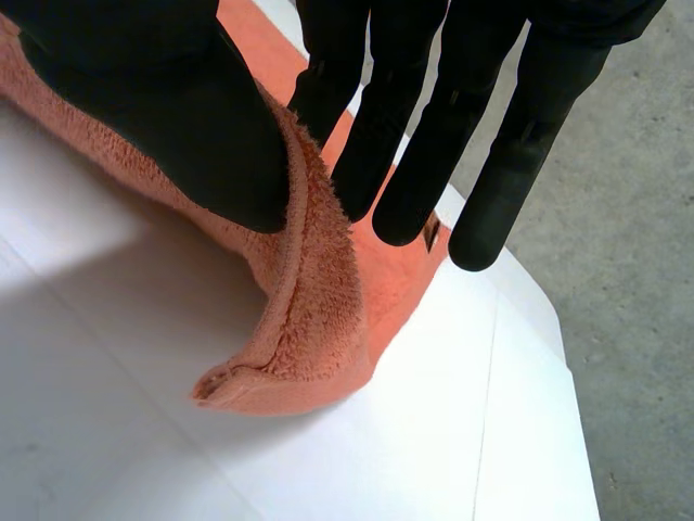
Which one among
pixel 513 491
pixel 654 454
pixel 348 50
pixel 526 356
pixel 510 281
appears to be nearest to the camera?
pixel 348 50

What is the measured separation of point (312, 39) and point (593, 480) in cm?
84.8

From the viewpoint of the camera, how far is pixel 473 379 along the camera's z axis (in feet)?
0.989

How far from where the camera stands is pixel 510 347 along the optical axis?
0.384 meters

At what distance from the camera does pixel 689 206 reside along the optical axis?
1.724 feet

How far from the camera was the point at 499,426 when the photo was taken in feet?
0.942

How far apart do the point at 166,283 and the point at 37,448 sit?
0.237ft

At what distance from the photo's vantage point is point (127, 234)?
0.566ft

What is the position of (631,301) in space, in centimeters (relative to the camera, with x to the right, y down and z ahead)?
(40.1, 6.1, 58.8)

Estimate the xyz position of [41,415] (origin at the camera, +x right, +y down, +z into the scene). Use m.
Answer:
(-0.083, 0.044, 0.117)

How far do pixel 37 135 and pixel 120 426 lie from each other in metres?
0.123

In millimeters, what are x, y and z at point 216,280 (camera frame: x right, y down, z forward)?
(-57, 11, 191)

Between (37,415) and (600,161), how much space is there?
0.617 m

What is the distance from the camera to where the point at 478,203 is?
121 mm

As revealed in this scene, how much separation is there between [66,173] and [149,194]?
0.104 ft

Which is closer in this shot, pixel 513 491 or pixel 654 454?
pixel 513 491

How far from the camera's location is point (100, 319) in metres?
0.144

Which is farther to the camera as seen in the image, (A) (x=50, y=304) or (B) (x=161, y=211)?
(B) (x=161, y=211)

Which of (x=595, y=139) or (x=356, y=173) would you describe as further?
(x=595, y=139)

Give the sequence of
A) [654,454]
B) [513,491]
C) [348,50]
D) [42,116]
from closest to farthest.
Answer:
[348,50]
[42,116]
[513,491]
[654,454]

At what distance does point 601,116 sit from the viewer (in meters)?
0.525

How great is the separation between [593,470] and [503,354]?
51.5 centimetres

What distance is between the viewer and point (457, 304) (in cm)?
35.9
